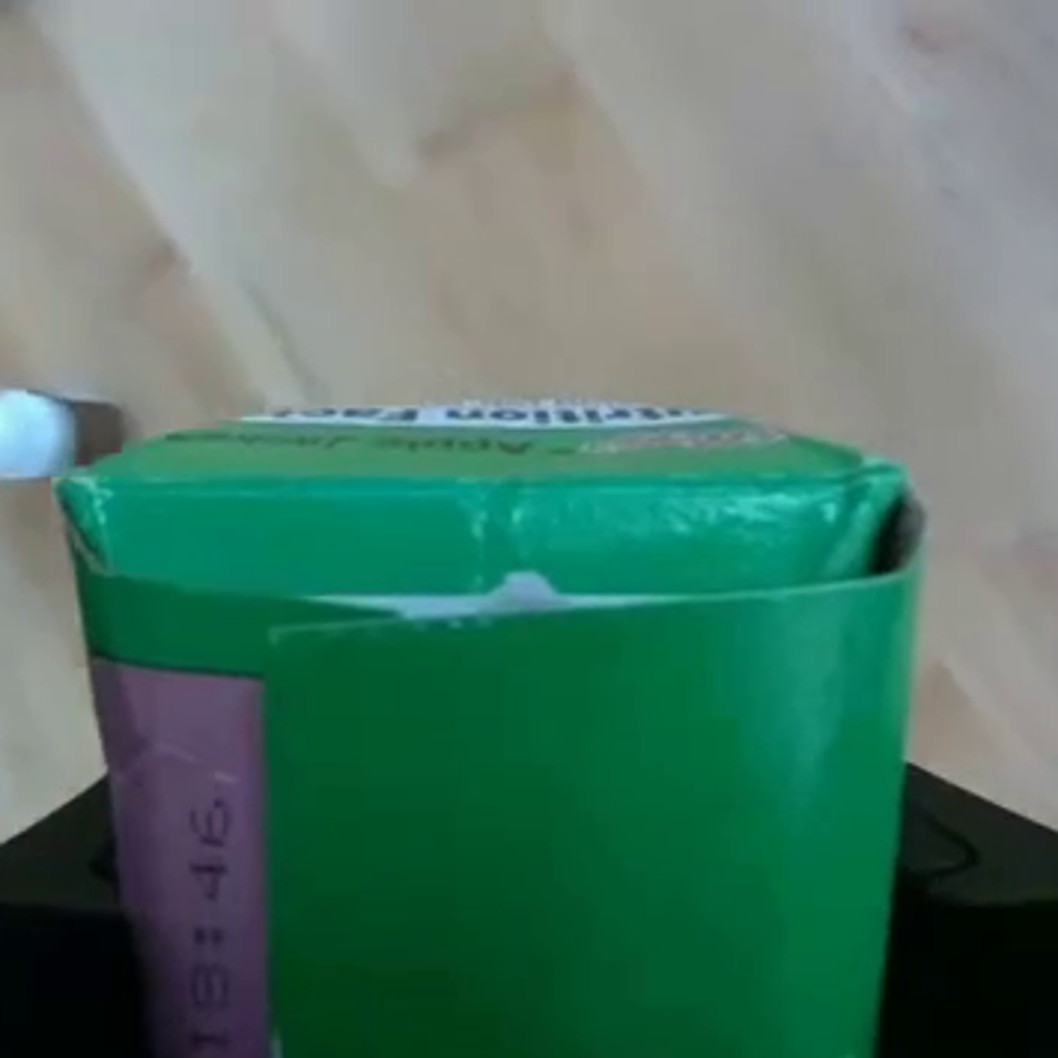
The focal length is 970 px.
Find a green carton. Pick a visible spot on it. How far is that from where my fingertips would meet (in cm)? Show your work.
Where the fingertips would meet: pixel (493, 703), depth ≈ 10.9 cm
Green carton: pixel (499, 636), depth ≈ 4.9 cm
Forward = object depth − fingertip depth = 4.9 − 10.9 = -6.0 cm
Right of the fingertips ≈ -0.6 cm
Down from the fingertips ≈ -1.4 cm
Total distance = √(forward² + right² + down²) = √((-6.0)² + (-0.6)² + (-1.4)²) = 6.2 cm
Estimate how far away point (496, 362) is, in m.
0.199
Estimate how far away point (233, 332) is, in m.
0.213
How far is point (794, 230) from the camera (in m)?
0.183
